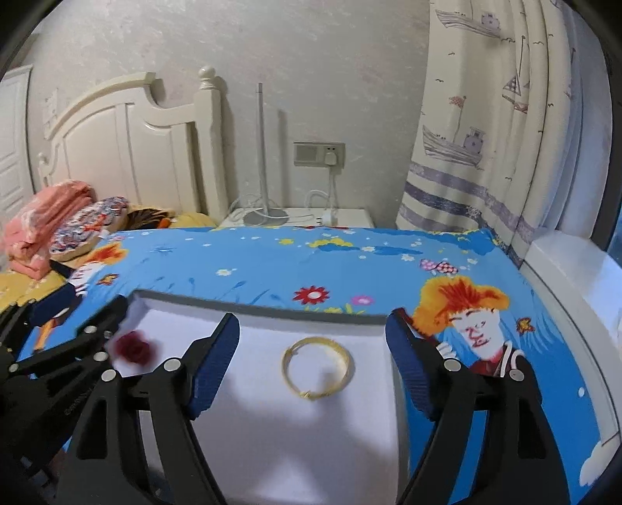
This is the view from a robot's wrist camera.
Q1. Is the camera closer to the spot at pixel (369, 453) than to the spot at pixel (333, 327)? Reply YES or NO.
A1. YES.

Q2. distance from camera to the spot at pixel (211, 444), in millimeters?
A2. 128

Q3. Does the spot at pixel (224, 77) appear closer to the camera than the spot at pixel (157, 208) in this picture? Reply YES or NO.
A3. YES.

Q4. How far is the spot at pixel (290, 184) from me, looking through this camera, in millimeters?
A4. 843

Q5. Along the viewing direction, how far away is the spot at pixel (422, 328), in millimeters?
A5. 231

